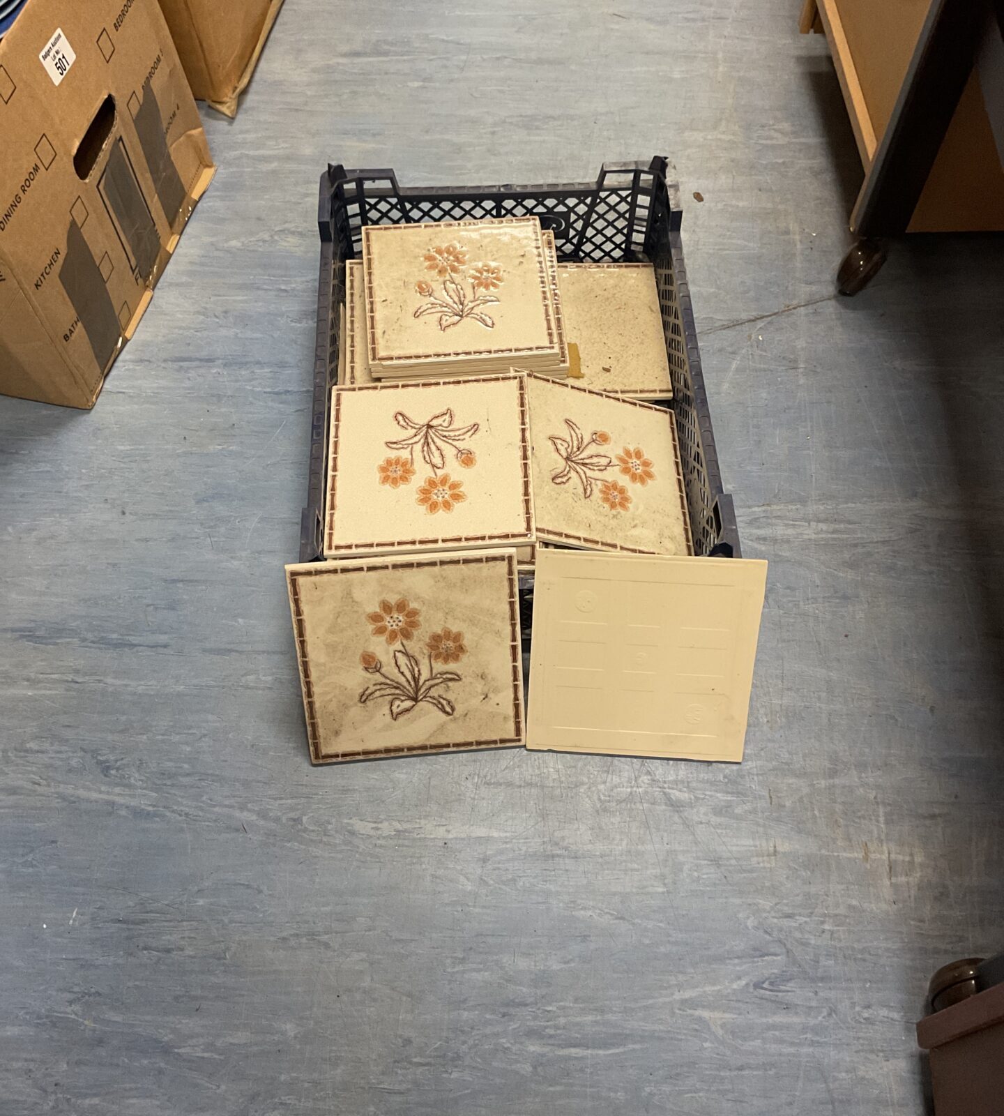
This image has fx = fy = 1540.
**depth from camera for the stack of tiles at 457,300**
1.18 m.

**depth from camera for the ceramic tile at 410,653**
1.10 m.

**depth from camera for the black plastic crate**
1.29 m.

